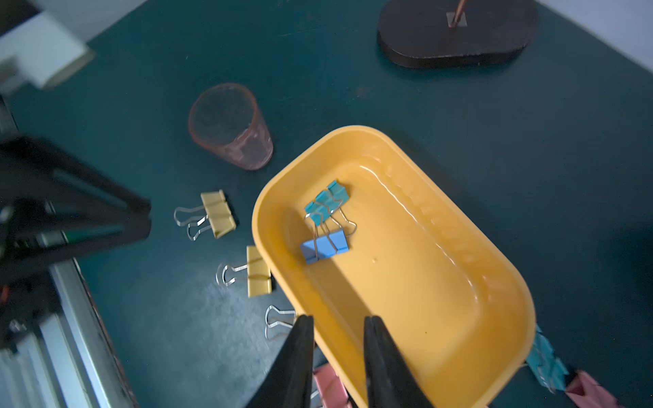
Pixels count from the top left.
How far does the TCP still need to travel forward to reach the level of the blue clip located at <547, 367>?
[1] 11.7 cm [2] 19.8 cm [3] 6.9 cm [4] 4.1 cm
3
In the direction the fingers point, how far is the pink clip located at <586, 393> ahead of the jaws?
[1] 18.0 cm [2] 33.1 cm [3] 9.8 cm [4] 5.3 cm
4
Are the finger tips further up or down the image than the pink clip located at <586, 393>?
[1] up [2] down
1
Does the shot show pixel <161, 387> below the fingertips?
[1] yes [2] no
1
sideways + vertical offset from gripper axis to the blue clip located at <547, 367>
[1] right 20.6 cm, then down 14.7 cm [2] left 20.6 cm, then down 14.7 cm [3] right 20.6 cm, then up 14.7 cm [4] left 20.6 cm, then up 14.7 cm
1
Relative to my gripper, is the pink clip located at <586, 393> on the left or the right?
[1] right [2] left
1
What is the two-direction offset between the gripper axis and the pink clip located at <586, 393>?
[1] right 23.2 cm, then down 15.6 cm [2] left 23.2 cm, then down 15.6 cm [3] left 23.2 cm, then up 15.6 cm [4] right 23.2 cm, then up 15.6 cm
1
